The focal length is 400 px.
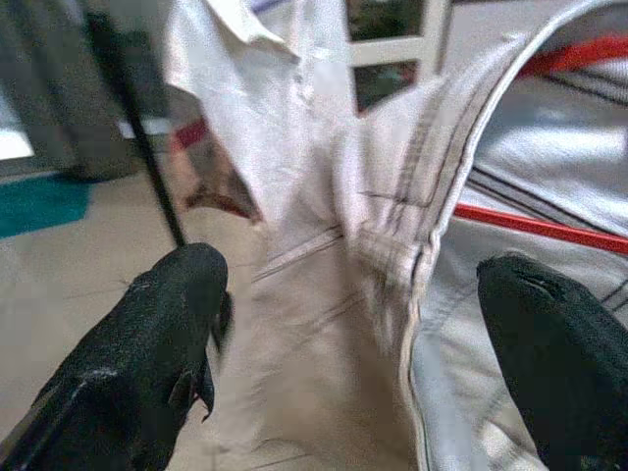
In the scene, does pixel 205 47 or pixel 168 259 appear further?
pixel 205 47

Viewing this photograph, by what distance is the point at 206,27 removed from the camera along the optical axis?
1.199ft

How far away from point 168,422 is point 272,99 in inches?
17.86

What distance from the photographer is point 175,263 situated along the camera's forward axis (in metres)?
0.08

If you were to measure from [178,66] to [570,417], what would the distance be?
381 mm

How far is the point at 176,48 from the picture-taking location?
0.35m

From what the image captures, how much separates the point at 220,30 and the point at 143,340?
1.278 ft

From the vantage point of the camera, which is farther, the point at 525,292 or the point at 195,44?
the point at 195,44

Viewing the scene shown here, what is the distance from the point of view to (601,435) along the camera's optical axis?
6.1 cm

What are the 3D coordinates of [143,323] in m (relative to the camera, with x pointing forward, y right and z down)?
(0.065, -0.029, 0.014)

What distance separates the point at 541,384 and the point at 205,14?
1.293 ft

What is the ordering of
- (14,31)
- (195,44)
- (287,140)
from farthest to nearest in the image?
(14,31)
(287,140)
(195,44)

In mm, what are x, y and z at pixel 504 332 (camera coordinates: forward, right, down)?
(89, 42, 21)

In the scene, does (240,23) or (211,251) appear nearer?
(211,251)

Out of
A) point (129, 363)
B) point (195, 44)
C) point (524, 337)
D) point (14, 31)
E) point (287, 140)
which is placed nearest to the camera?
point (129, 363)

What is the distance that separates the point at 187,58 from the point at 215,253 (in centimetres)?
32.1

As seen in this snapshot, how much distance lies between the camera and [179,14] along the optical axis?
1.131ft

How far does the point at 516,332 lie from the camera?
0.276ft

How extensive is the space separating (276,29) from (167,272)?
470 mm

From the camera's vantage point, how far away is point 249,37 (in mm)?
393

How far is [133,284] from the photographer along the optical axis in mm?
77

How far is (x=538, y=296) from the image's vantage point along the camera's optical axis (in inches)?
3.07

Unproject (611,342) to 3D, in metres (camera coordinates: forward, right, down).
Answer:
(0.064, 0.047, 0.017)
